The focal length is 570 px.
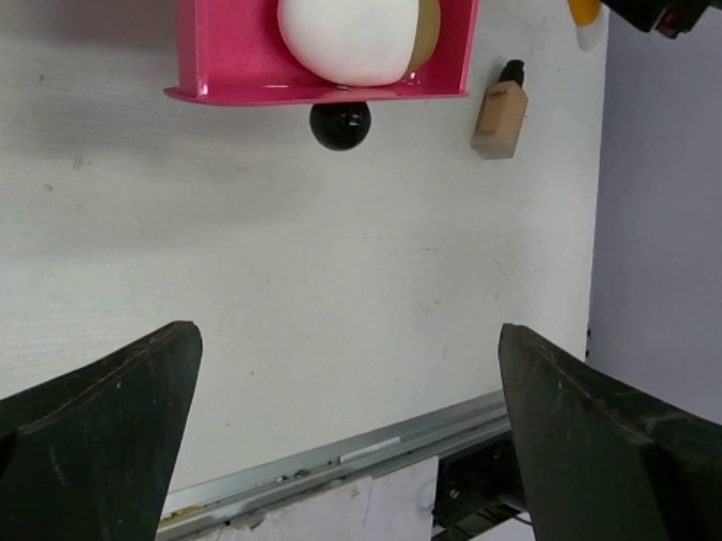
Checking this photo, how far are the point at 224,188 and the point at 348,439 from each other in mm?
231

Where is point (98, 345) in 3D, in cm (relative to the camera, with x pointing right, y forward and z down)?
(-14.9, 32.5, 4.3)

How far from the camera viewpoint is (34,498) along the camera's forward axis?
0.258 ft

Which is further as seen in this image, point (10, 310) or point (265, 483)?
point (265, 483)

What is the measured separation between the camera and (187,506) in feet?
1.23

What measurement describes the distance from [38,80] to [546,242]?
0.54 m

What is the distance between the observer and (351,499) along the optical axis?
18.70 inches

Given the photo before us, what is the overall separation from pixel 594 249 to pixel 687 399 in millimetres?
234

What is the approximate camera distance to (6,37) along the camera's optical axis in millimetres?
279

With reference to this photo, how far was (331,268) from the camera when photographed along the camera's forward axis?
0.44 meters

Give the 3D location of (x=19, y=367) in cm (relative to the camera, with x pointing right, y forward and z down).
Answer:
(-17.8, 29.7, 5.0)

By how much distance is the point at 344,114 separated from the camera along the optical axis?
0.28m

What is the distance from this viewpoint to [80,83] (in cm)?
30.4

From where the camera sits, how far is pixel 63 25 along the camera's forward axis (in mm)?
296

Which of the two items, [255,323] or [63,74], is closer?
[63,74]

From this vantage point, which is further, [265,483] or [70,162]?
[265,483]

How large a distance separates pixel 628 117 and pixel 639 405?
0.79m

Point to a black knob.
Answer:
[339, 124]
